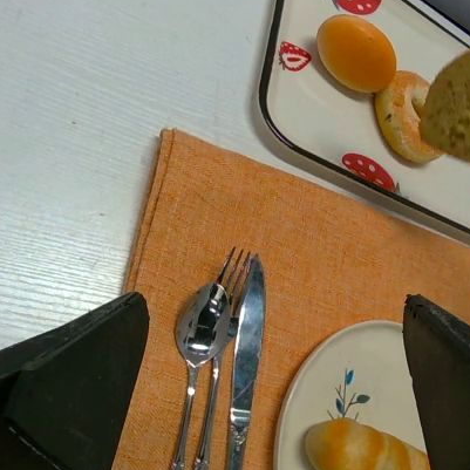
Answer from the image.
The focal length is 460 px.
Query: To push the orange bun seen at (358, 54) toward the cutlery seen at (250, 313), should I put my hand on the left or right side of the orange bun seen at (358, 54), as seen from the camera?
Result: right
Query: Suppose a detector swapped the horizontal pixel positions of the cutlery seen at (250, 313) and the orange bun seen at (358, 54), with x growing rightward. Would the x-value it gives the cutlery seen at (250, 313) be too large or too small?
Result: too large
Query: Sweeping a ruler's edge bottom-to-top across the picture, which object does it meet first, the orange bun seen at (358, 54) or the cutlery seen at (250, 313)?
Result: the cutlery
